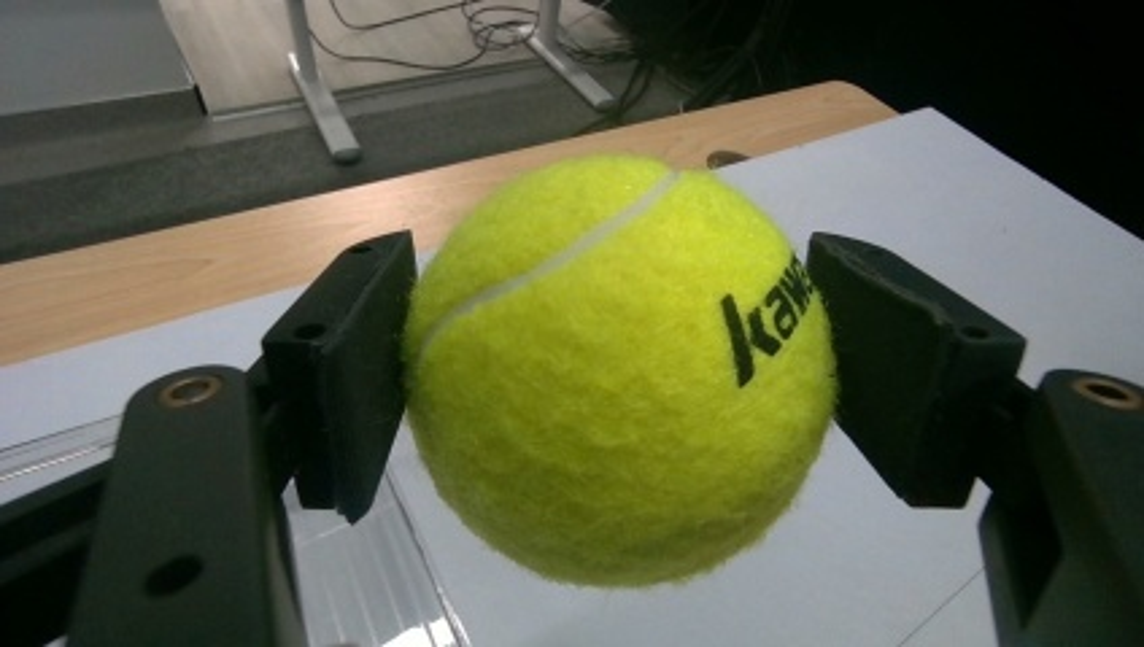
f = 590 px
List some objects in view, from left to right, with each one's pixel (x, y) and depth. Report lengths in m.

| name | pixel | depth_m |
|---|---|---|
| white metal desk leg | [344, 146] | 1.487 |
| clear plastic container | [370, 580] | 0.228 |
| black cable | [487, 36] | 2.084 |
| white metal desk leg | [543, 41] | 2.012 |
| black cable | [603, 55] | 2.097 |
| black cable | [640, 79] | 2.035 |
| black cable | [727, 76] | 1.583 |

